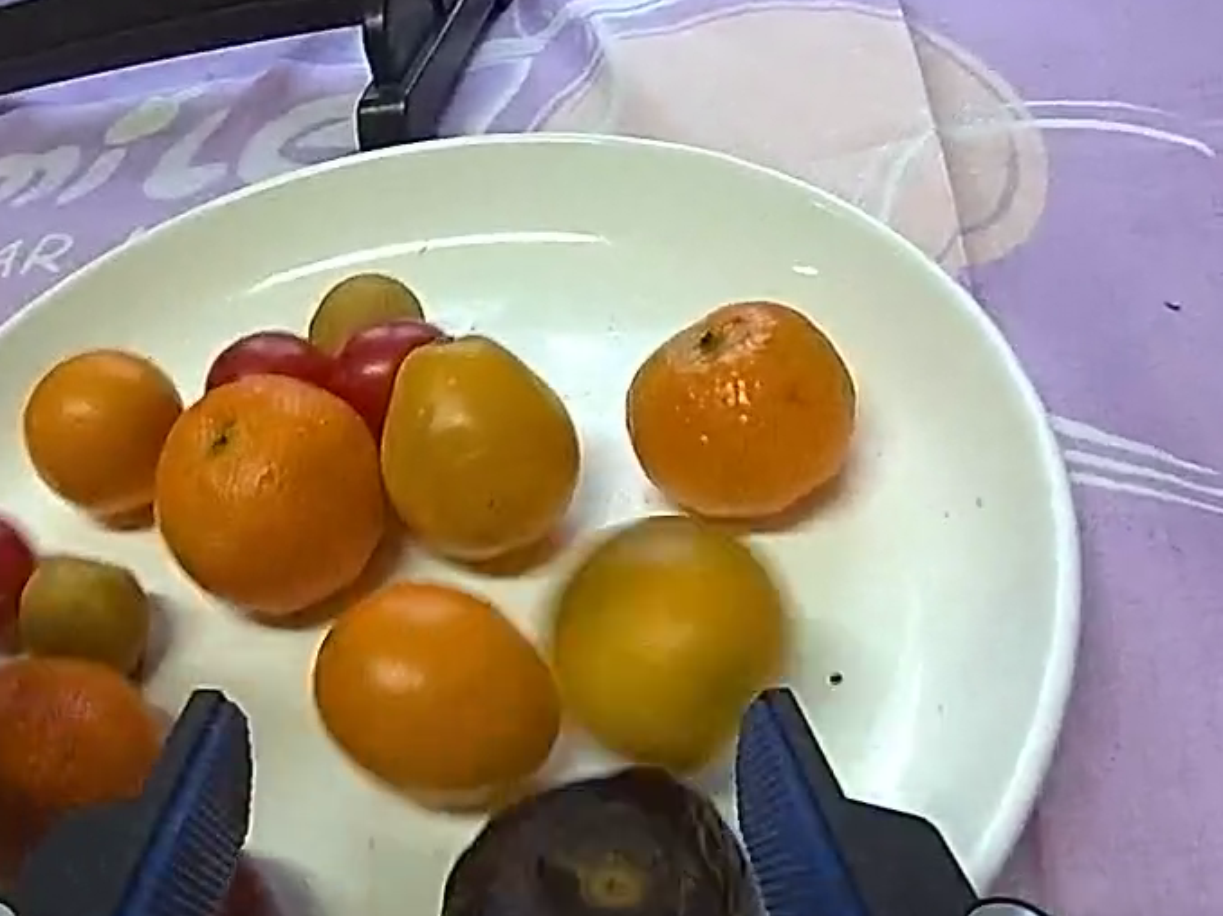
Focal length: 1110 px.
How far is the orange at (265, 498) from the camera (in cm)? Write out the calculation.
True size ≈ 4.4 cm
Edge pixels: (182, 568), (360, 420)
Size in the image = sqrt((360 - 182)^2 + (568 - 420)^2) = 231 px
Depth = focal length * true size / size in the image = 1110 * 4.4 / 231 = 21.1 cm
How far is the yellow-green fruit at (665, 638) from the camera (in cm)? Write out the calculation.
True size ≈ 3.8 cm
Edge pixels: (594, 736), (741, 537)
Size in the image = sqrt((741 - 594)^2 + (736 - 537)^2) = 247 px
Depth = focal length * true size / size in the image = 1110 * 3.8 / 247 = 17.1 cm
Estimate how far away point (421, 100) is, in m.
0.352
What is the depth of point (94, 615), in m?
0.200
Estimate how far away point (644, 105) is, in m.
0.326
